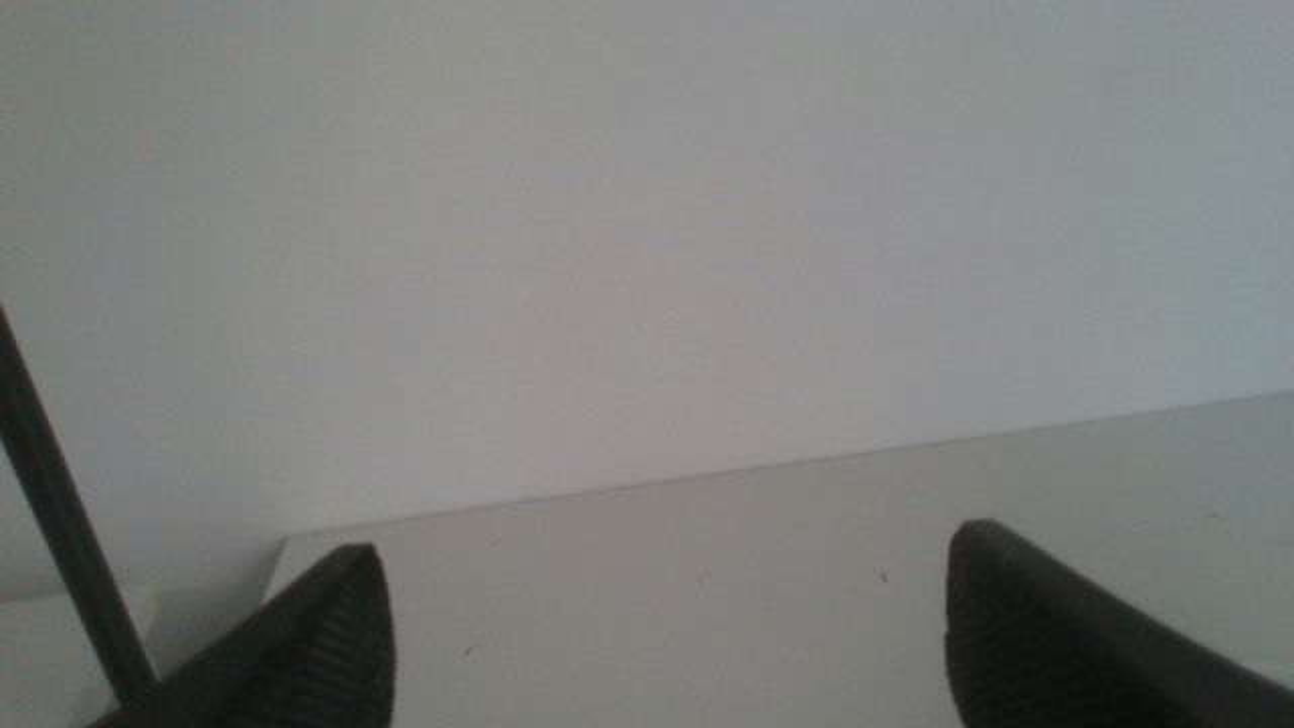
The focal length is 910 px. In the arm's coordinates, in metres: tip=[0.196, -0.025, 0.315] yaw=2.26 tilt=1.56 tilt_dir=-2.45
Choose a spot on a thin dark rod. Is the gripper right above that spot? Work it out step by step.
Thin dark rod: pixel (59, 528)
Going straight down, the gripper lands: below the image
Error right in the image: about -0.269 m
Error up in the image: about 0.245 m
Image right, in the arm's axes = (cos(yaw), sin(yaw)) = (cos(2.26), sin(2.26)) = (-0.636, 0.772)
Image up, in the arm's axes = (-sin(yaw), cos(yaw)) = (-0.772, -0.636)
Move = error right * image right + error up * image up = -0.269 * (-0.636, 0.772) + 0.245 * (-0.772, -0.636) = (-0.018, -0.363) m
New position = tip + move = (0.196, -0.025) + (-0.018, -0.363) = (0.178, -0.388) m
Distance to move = sqrt((-0.018)^2 + (-0.363)^2) = 0.363 m
Lined up (within 0.02 m)? 0.363 >= 0.02, so no
